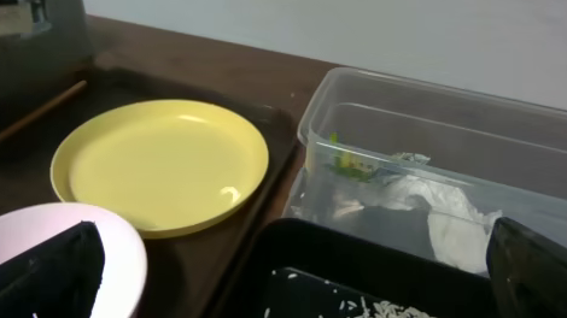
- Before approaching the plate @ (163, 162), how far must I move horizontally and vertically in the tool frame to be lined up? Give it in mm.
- 118 mm to the left and 124 mm down
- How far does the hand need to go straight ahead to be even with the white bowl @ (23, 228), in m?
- 0.116 m
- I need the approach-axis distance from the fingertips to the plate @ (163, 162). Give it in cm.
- 24.3 cm
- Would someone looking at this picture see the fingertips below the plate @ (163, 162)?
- yes
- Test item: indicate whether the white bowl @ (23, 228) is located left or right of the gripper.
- left
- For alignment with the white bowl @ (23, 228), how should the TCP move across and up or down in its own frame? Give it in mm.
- 164 mm to the left and 94 mm down
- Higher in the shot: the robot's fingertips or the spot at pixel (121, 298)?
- the robot's fingertips
